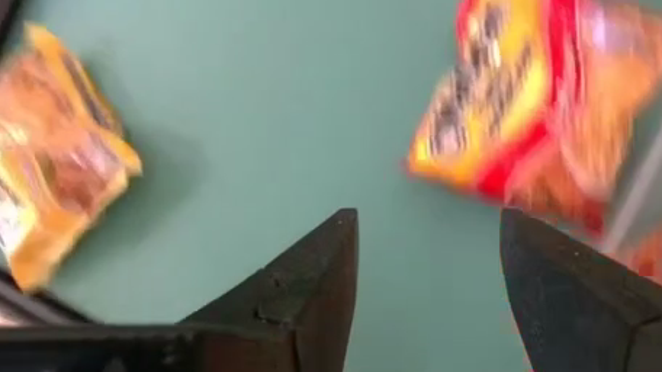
Would the red-and-yellow packet at (543, 70) remain out ahead of the end effector after it moves 12 in forward? (Y/N)
Answer: N
Across and up/down, how far is the red-and-yellow packet at (543, 70) from where the TCP is pointing? (in inches) Use signs: + is left and down.
Answer: (-2.7, -0.4)
